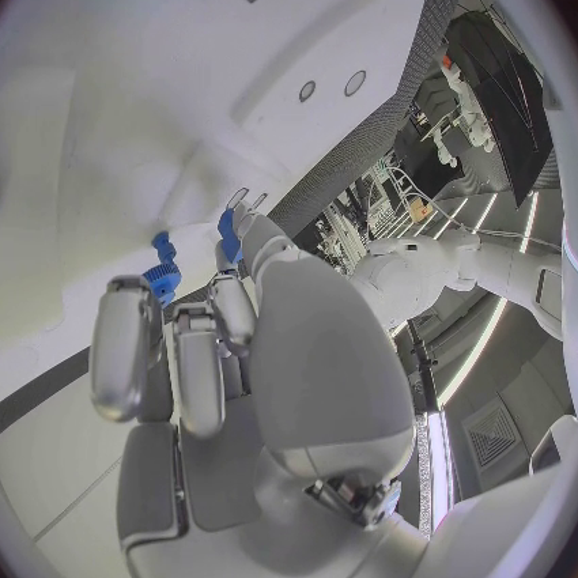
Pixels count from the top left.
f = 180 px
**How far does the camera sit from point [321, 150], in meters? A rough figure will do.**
Roughly 0.18 m from the viewpoint.

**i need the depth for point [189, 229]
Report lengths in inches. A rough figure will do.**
I'd say 5 in.

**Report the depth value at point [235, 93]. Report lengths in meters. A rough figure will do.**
The depth is 0.07 m.

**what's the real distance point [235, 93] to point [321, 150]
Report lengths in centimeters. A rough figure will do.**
approx 14 cm

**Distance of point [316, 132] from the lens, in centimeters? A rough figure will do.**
14 cm, roughly.

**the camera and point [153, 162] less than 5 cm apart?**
No

